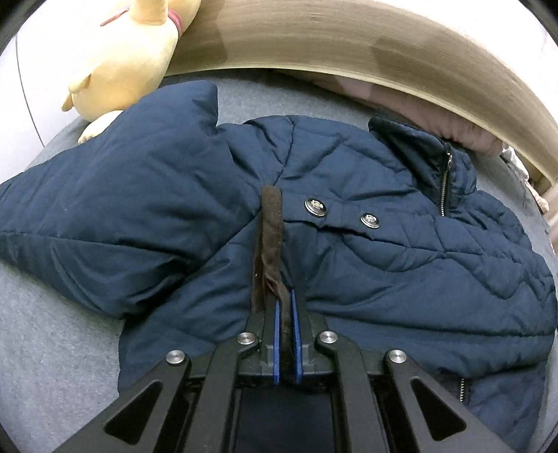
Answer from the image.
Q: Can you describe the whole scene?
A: A dark blue jacket is spread out on a grey fabric surface, with a dark gripper reaching over it from the bottom of the view. Behind the jacket are a pale yellow plush toy and a curved, light-coloured edge that arches across the top.
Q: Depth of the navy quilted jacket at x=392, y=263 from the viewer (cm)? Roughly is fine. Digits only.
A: 14
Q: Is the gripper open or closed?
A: The gripper looks closed or nearly closed, with its two fingers close together at the tips.
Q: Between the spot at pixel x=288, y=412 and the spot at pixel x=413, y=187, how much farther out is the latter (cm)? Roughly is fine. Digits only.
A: 11
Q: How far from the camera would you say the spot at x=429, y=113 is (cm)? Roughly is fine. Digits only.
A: 34
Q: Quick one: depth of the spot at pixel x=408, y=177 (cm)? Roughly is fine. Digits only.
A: 20
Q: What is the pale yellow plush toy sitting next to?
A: The plush toy is next to a sleeve of the dark blue jacket.
